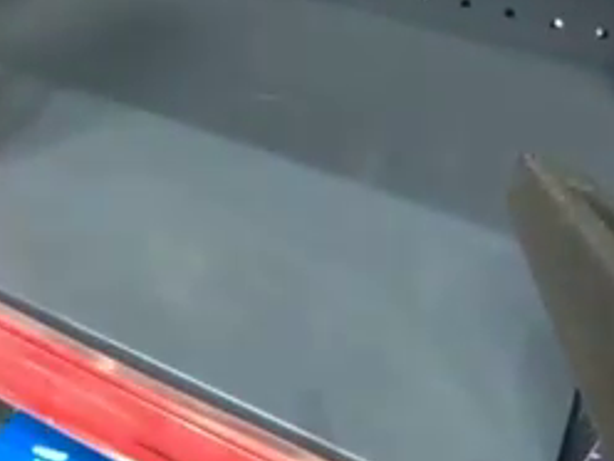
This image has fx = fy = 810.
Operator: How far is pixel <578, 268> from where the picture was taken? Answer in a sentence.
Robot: Pixel <578, 268> is at a depth of 113 mm.
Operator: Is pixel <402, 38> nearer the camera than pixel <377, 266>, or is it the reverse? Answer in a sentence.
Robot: Depth-wise, of pixel <402, 38> and pixel <377, 266>, the nearer is pixel <377, 266>.
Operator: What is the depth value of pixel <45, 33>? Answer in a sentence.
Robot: The estimated depth of pixel <45, 33> from the camera is 468 mm.
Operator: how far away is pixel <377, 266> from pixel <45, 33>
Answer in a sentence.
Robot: The distance of pixel <45, 33> from pixel <377, 266> is about 251 mm.
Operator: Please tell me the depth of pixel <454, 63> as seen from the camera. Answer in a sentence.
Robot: The estimated depth of pixel <454, 63> from the camera is 471 mm.
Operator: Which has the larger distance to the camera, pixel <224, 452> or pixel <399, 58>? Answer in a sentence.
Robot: From the camera's viewpoint, the farther of pixel <224, 452> and pixel <399, 58> is pixel <399, 58>.
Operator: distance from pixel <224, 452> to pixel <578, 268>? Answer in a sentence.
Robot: A straight line from pixel <224, 452> to pixel <578, 268> would be 227 mm long.
